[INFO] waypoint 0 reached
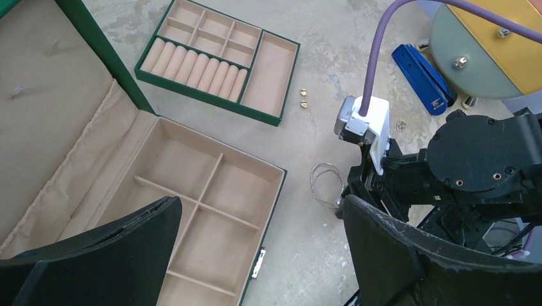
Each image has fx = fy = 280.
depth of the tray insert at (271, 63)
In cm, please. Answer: Roughly 46.2 cm.
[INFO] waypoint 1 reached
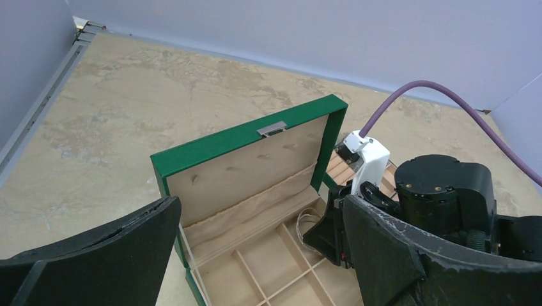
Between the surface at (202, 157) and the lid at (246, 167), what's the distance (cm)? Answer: I get 8.0 cm.
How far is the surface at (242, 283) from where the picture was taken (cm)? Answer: Depth: 39.5 cm.
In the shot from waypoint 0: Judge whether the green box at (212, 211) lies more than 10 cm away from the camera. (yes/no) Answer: Yes
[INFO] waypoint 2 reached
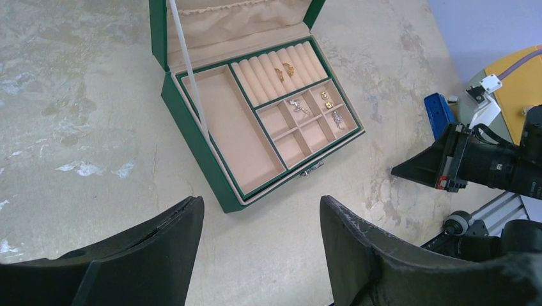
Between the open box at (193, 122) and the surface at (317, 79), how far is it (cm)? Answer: ~19.2 cm
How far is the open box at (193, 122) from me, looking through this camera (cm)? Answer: 29.8 cm, roughly.
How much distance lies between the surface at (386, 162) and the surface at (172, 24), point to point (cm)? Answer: I'd say 40.9 cm.
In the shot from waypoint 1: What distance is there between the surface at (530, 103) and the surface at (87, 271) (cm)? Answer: That's roughly 105.9 cm.
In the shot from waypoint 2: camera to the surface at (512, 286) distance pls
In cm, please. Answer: I'd say 3.4 cm.
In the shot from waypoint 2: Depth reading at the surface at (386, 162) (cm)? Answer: It's roughly 49.9 cm from the lens.
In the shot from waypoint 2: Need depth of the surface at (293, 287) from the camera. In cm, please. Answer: Somewhere near 36.1 cm.
